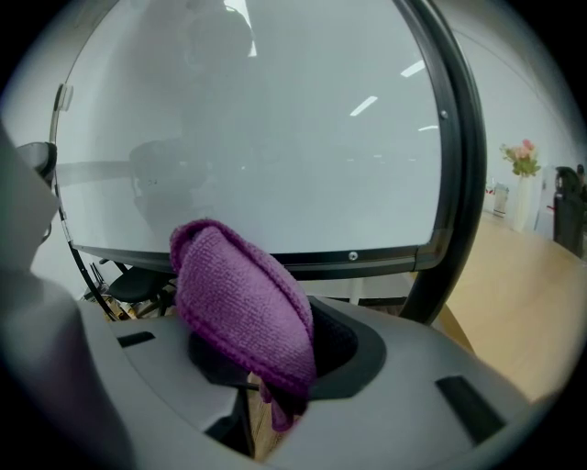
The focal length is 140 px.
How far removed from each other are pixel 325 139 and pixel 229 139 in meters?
0.199

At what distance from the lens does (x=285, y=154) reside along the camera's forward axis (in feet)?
0.796

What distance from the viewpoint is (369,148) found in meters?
0.217

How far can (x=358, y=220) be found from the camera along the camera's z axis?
241mm

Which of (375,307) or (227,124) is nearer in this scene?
(227,124)

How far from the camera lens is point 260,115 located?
9.17 inches

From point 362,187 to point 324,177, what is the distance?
0.074 m

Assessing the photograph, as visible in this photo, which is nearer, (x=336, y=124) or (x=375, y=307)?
(x=336, y=124)

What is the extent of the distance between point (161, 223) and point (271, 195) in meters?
0.342

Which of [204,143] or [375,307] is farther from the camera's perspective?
[375,307]

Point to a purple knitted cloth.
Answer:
(243,308)

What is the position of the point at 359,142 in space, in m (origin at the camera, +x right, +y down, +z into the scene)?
(0.129, -0.164, 0.218)

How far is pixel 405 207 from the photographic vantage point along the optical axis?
220 mm

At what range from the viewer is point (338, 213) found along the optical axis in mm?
246

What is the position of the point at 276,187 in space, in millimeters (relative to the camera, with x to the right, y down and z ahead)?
(-27, -82, 257)

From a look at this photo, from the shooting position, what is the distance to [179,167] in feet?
0.939

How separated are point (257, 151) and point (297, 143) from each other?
8.2cm

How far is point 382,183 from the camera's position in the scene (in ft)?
0.732
